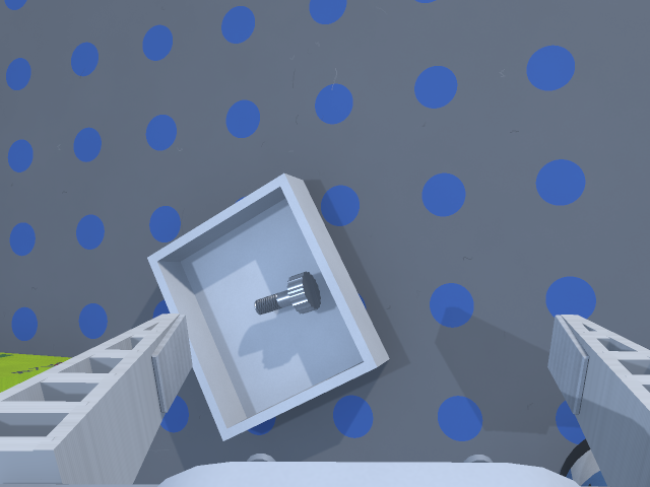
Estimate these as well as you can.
How much does the wrist need to advance for the fingertips to be even with the tray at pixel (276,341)?
=> Around 103 mm.
how far till the fingertips are even with the bolt
=> Around 91 mm.
If the end effector travels 40 mm straight along where it's pointed, does it stop short of the spot at pixel (424,419)?
=> Yes.
fingertips to the spot at pixel (238,14), full move in tool frame pls
=> 72 mm to the left / 93 mm up / 182 mm forward.
